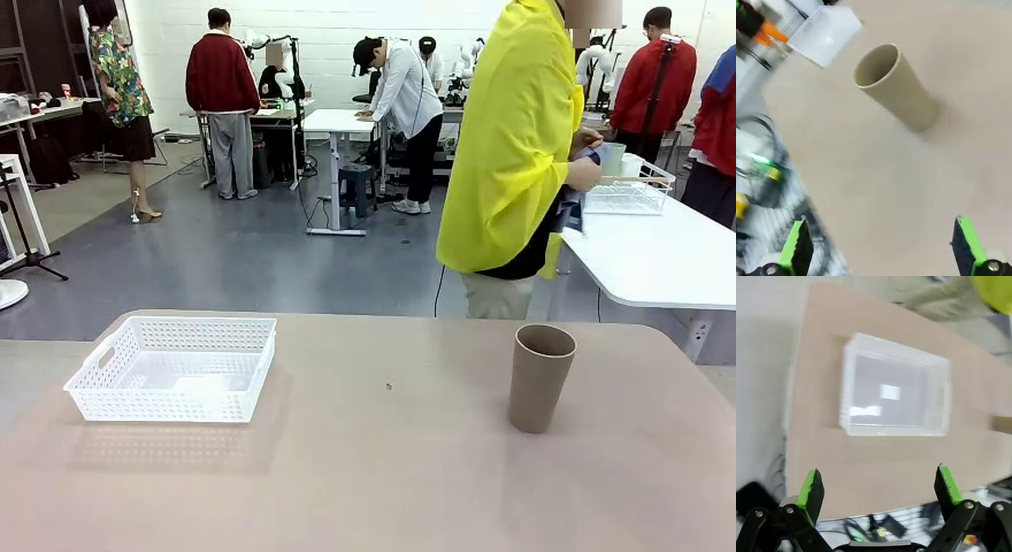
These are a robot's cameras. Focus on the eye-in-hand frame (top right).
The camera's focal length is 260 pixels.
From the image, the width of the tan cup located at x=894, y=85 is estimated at 2.8 inches.
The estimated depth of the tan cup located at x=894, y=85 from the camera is 14.6 inches.
